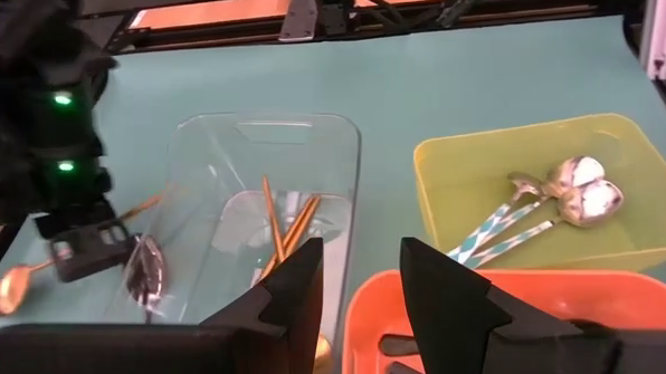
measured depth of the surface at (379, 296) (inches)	9.9
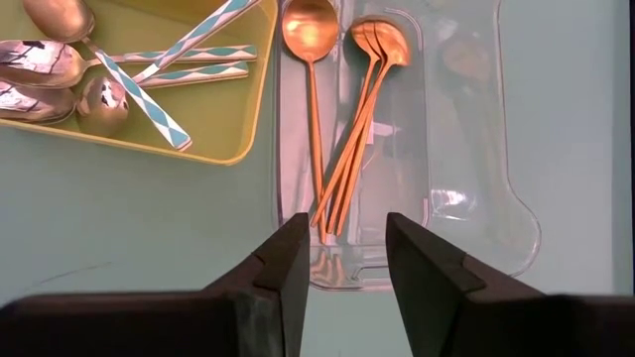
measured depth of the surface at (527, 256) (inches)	12.7
